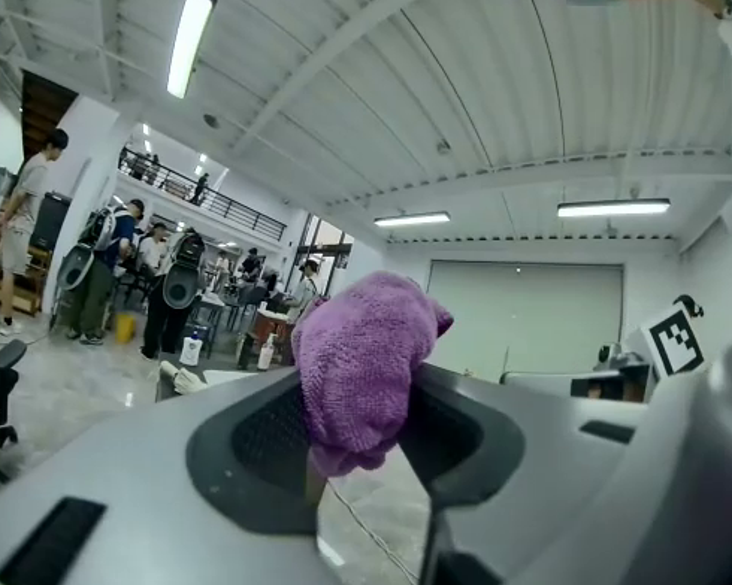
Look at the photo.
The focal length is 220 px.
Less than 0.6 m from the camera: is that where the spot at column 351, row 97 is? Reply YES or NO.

NO.

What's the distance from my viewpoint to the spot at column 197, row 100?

About 1574 mm.

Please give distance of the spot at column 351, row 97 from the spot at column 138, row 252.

About 3442 mm.

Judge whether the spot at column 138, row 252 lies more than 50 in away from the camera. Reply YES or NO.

YES.

